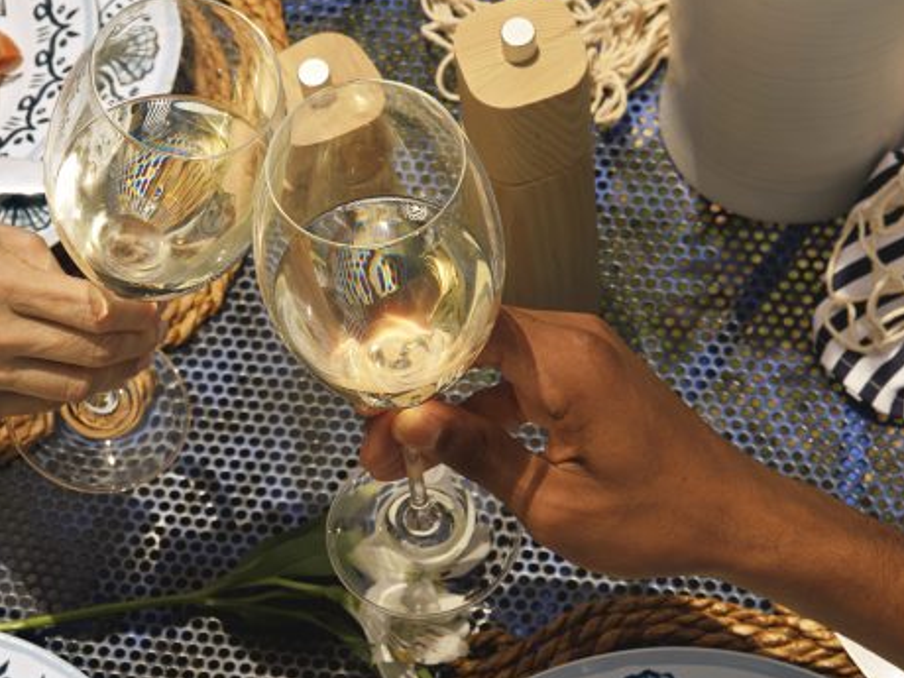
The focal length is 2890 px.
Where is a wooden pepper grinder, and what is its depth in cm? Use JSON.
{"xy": [535, 146], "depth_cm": 112.9}
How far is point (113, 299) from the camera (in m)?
1.129
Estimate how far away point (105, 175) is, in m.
1.118
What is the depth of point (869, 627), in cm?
113.1
